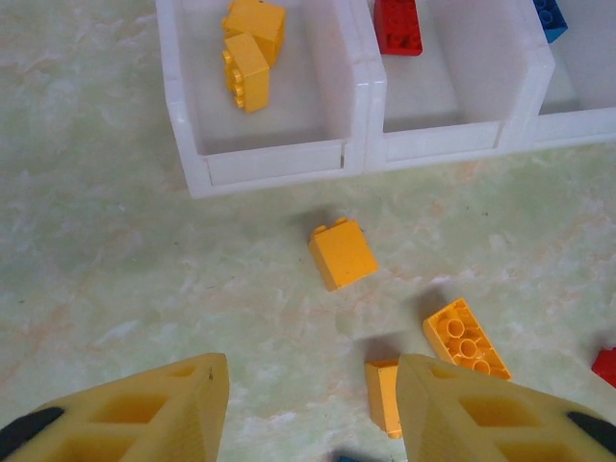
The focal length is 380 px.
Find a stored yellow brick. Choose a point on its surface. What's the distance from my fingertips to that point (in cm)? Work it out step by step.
Where the fingertips would meet: pixel (312, 349), depth: about 9.5 cm
Stored yellow brick: pixel (246, 69), depth: about 25.5 cm
Ahead = object depth - fingertip depth = 25.5 - 9.5 = 16.0 cm
Right of the fingertips: about -4.2 cm
Down from the fingertips: about -13.9 cm
Distance = sqrt(ahead^2 + right^2 + down^2) = sqrt(16.0^2 + (-4.2)^2 + (-13.9)^2) = 21.6 cm
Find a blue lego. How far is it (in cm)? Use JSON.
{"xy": [551, 16], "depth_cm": 33.8}
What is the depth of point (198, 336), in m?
0.26
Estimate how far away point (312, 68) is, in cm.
31.7
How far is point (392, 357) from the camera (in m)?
0.27
